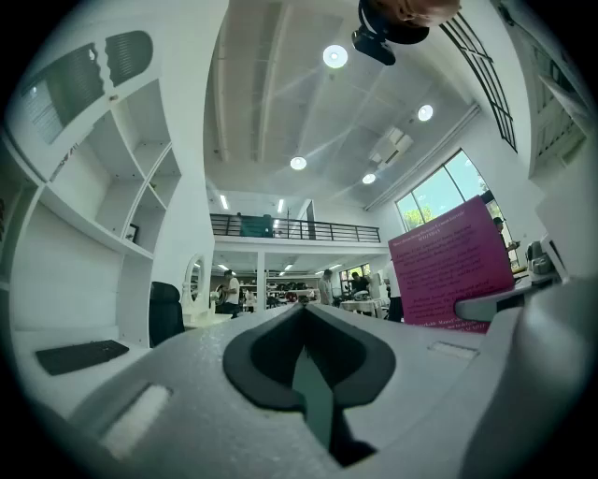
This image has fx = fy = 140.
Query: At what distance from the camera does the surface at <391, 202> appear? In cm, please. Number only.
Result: 507.7
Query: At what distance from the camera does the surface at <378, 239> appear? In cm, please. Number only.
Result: 531.3
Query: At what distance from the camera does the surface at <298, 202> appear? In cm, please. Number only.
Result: 551.6
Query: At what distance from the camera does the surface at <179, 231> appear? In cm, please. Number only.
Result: 120.8
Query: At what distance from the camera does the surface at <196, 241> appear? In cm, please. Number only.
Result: 165.9
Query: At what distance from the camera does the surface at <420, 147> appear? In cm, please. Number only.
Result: 341.0
